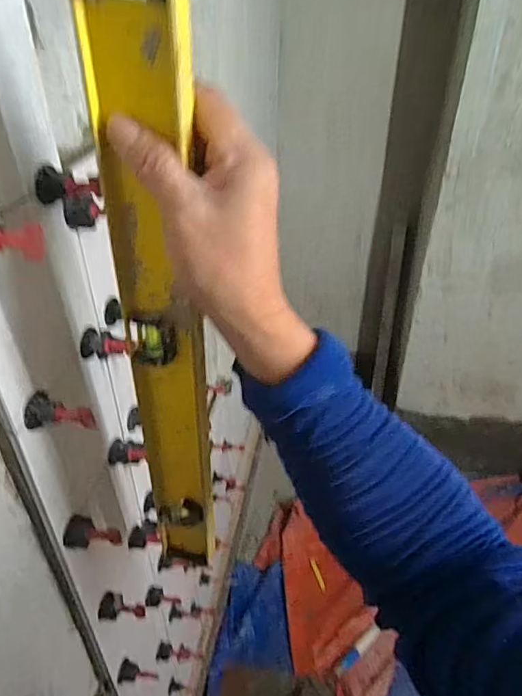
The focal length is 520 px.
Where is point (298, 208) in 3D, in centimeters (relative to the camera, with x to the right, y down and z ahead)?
(14.0, -51.4, 193.0)

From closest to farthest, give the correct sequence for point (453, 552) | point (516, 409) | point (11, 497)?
1. point (453, 552)
2. point (11, 497)
3. point (516, 409)

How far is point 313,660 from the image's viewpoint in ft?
4.80

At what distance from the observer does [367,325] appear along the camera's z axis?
2.01 metres

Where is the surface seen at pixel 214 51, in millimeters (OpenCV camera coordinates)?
(-77, -492, 872)

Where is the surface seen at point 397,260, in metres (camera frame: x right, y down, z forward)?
(0.484, -0.308, 1.834)

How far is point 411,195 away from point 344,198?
23.5 cm

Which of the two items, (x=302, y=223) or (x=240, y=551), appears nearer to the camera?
(x=240, y=551)

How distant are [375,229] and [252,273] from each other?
1.64m

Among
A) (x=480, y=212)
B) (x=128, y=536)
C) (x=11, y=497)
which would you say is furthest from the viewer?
(x=480, y=212)

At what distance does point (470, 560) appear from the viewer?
308mm

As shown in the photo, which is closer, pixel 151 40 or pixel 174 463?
pixel 151 40

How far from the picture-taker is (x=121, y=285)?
0.35 meters

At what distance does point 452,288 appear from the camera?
1.60m

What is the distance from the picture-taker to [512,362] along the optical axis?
5.706 ft

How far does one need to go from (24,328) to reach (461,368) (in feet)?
5.31

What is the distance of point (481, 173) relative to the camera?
4.464ft

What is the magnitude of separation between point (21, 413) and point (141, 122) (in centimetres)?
24.2

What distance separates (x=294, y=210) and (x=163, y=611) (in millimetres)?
1465

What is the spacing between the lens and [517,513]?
195.3cm

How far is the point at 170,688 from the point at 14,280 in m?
0.85

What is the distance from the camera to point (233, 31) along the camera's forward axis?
1.01m

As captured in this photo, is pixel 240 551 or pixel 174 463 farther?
pixel 240 551
